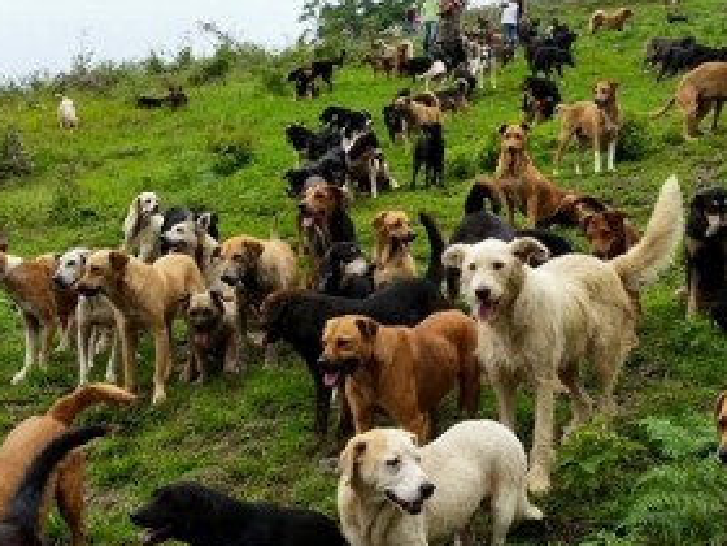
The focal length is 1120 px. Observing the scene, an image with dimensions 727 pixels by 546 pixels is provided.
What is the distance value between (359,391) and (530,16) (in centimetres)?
3264

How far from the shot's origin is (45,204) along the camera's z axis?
20069mm

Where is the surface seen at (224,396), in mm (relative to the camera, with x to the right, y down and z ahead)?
(-1291, 1144, 10395)

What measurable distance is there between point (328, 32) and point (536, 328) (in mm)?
36440

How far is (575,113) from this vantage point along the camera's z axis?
58.2 ft

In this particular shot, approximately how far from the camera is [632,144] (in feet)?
60.0

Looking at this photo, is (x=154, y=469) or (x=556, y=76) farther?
(x=556, y=76)

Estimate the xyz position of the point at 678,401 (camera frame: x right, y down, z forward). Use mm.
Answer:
(2447, 999, 8763)

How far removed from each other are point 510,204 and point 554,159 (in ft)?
13.1

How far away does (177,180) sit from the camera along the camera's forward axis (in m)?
21.0

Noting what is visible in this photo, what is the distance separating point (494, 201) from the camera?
1492 cm

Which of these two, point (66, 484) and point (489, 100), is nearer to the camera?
point (66, 484)

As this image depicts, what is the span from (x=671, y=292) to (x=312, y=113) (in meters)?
15.7

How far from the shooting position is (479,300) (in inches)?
304

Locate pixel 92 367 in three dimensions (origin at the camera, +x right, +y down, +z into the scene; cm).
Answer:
(-285, 99, 1174)

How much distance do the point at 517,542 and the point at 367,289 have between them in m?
4.27

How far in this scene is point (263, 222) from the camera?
1707 cm

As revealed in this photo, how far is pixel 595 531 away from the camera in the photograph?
696 centimetres

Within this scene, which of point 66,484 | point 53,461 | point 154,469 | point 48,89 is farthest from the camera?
point 48,89

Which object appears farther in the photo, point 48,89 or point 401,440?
point 48,89

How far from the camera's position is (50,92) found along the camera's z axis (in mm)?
32494

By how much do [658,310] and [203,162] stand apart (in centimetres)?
1288

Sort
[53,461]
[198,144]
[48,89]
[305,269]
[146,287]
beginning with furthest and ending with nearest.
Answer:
1. [48,89]
2. [198,144]
3. [305,269]
4. [146,287]
5. [53,461]
